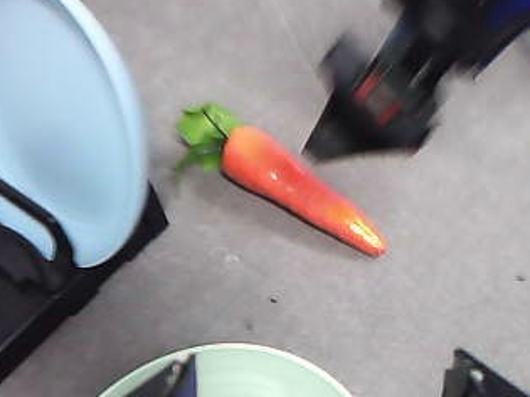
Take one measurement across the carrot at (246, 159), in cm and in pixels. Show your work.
Real size ≈ 15.0 cm
Opposite edges: (178, 128), (359, 210)
Size in the image = √((359 − 178)² + (210 − 128)²) = 199 px
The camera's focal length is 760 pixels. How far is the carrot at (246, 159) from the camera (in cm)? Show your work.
Depth = focal length × real size ÷ size in the image = 760 × 15.0 ÷ 199 = 57.3 cm
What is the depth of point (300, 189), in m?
0.530
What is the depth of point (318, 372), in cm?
45.3
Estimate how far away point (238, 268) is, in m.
0.529
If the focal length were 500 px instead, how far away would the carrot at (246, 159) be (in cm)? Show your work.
Depth = focal length × real size ÷ size in the image = 500 × 15.0 ÷ 199 = 37.7 cm
